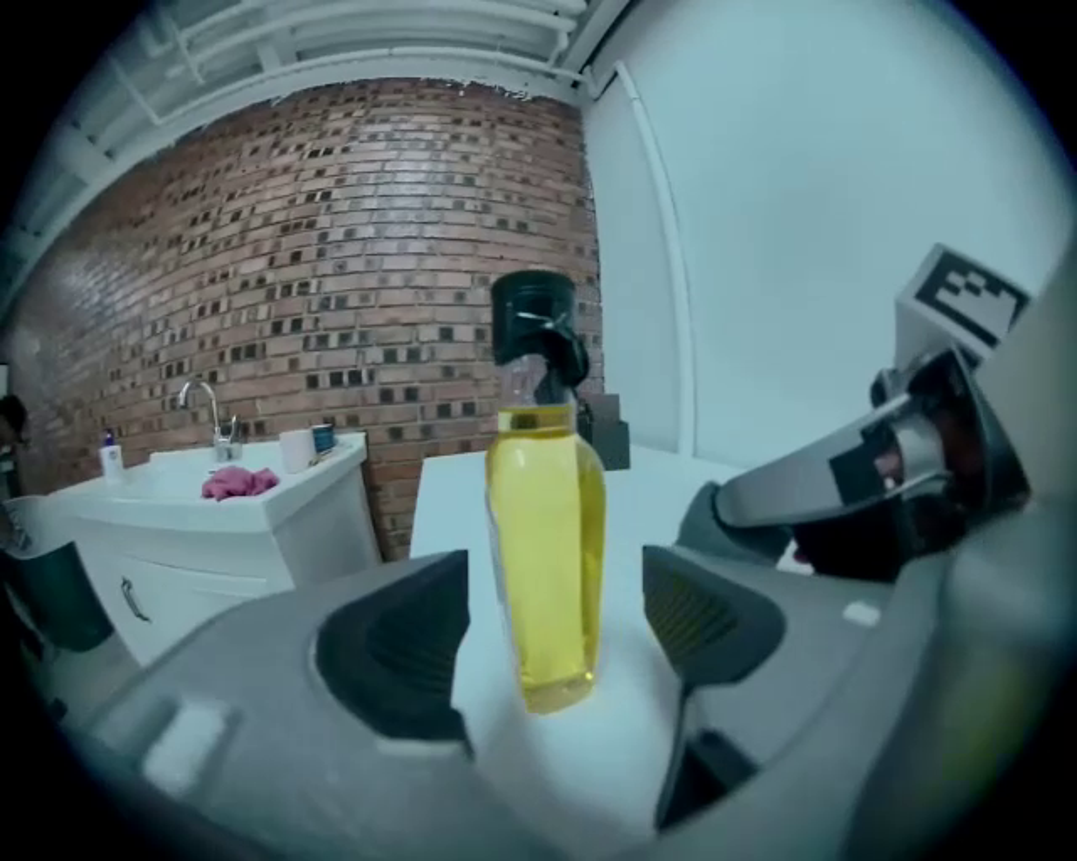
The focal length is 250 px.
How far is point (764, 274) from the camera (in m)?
0.376
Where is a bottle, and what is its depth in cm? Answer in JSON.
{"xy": [544, 476], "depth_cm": 8.2}
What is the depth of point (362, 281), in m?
0.604
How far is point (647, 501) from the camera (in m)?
0.355
